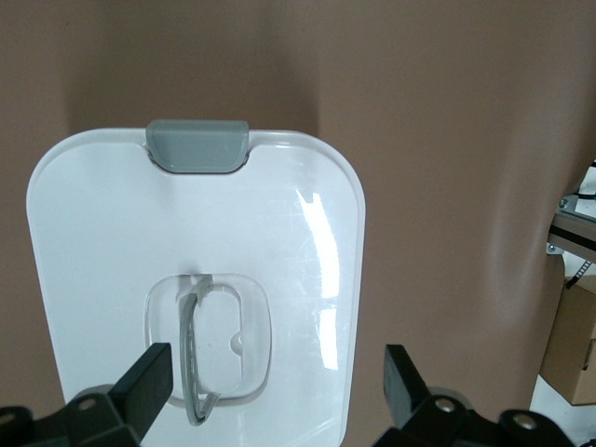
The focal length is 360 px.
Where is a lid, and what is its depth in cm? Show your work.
Pixel: (102, 242)
Endpoints: (41, 287), (359, 287)
Size in pixels = 359 - 41 = 318 px
Real size ~ 23.0 cm
Distance from the camera = focal length * real size / size in pixels = 360 * 23.0 / 318 = 26.0 cm
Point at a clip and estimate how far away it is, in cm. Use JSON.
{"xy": [198, 143], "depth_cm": 23.1}
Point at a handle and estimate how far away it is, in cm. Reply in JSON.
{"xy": [188, 349], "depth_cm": 26.7}
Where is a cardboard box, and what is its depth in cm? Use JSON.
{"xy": [573, 354], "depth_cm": 49.3}
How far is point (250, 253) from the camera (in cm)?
26.1
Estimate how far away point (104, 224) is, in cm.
24.0
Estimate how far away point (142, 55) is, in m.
0.353
